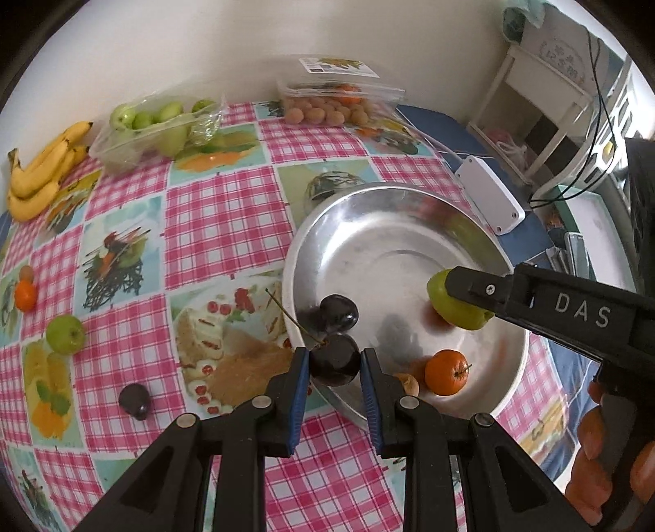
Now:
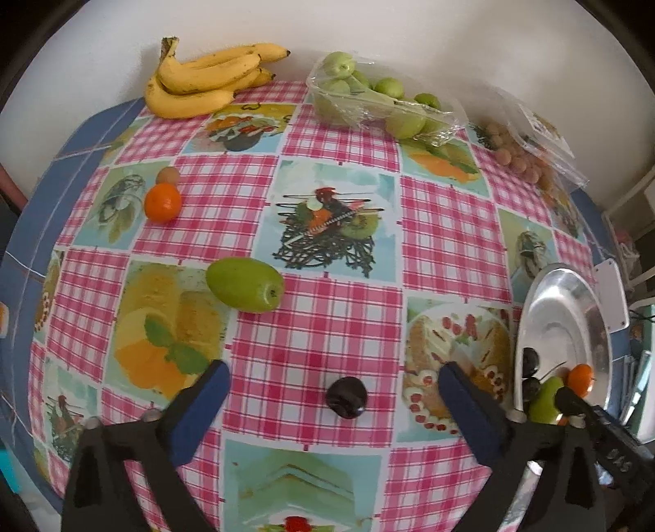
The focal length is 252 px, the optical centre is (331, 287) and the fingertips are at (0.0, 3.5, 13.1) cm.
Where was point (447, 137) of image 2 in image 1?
[208, 131]
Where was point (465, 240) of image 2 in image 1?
[230, 218]
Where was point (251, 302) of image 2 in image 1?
[66, 347]
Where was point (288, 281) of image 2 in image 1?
[92, 322]
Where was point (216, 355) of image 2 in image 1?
[70, 395]
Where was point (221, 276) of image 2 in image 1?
[49, 335]
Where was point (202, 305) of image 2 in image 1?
[57, 361]
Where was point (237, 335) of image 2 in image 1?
[76, 375]
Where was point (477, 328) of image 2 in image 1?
[253, 299]
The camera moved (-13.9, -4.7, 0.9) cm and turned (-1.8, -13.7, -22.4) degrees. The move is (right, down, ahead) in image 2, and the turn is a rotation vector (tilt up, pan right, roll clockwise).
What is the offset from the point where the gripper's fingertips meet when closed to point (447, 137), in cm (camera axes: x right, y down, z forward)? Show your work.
Same point in image 1: (208, 131)
Lens distortion: too large to triangulate
Depth by eye ~ 22.9 cm
Right of the camera ~ 13.3 cm
Down from the camera ~ -17.2 cm
Offset = (right, down, depth) - fingertips = (13.3, -17.2, 22.9) - (0.0, 3.5, 13.1) = (13.3, -20.7, 9.8) cm
Between the fingers? no
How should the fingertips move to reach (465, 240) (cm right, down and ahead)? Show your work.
Same point in image 1: (230, 218)
Lens distortion: too large to triangulate
Depth by eye ~ 21.6 cm
Right of the camera ~ 12.9 cm
Down from the camera ~ -4.5 cm
Offset = (right, down, depth) - fingertips = (12.9, -4.5, 21.6) - (0.0, 3.5, 13.1) = (12.9, -8.0, 8.5) cm
Between the fingers? no
